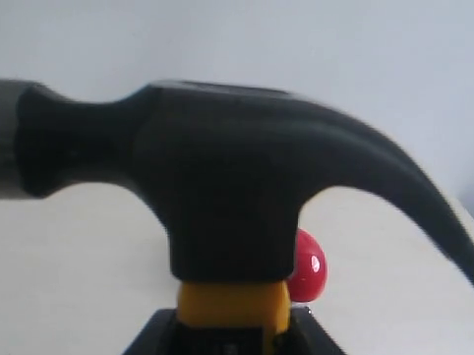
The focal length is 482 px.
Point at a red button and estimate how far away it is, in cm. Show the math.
Location: (308, 268)
Opposite edges: (303, 302), (315, 239)
Size in the image = √((315 - 303)² + (302 - 239)²) = 64 px
Physical size ≈ 6.8 cm
Depth = focal length × physical size / size in the image = 482 × 6.8 / 64 = 51.2 cm
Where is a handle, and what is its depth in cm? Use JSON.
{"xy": [232, 316], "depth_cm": 9.5}
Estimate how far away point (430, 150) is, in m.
0.78
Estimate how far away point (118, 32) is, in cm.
46.6
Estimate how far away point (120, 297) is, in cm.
42.3
